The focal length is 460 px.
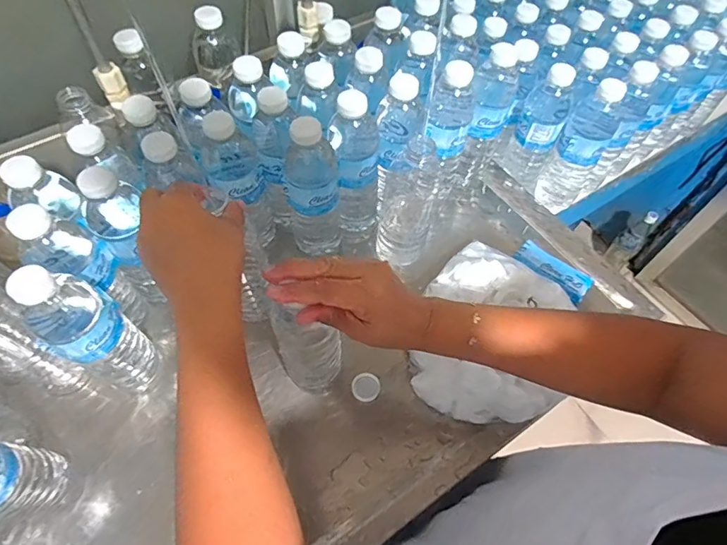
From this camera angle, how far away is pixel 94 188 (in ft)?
1.36

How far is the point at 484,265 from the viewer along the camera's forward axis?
0.55 metres

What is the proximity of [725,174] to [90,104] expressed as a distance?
1.53 meters

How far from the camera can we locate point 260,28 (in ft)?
2.26

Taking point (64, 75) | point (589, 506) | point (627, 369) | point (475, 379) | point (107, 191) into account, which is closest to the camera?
point (589, 506)

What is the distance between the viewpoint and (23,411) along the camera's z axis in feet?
1.65

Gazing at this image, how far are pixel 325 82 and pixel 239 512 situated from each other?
42.2cm

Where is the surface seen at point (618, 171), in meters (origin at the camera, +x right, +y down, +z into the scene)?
(0.415, -0.165, 0.744)

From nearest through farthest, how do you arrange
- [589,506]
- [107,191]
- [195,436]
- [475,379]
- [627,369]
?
[589,506]
[195,436]
[627,369]
[107,191]
[475,379]

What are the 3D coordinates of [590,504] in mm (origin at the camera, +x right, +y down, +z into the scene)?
(128, 131, 259)

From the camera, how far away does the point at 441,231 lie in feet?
2.13

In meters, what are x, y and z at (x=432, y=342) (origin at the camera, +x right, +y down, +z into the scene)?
(0.060, 0.061, 0.398)

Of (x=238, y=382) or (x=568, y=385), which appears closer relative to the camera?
(x=238, y=382)

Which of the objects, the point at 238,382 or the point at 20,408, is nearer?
the point at 238,382

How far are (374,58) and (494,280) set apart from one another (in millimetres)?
292

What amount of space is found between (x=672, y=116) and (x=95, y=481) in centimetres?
88.6

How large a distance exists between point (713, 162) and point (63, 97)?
1.46 m

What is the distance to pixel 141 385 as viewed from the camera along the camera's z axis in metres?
0.52

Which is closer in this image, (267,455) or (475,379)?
(267,455)

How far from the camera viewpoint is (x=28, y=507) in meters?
0.45

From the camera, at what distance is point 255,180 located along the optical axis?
51.2 cm

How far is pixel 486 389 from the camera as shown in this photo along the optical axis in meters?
0.49

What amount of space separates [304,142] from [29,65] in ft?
1.41
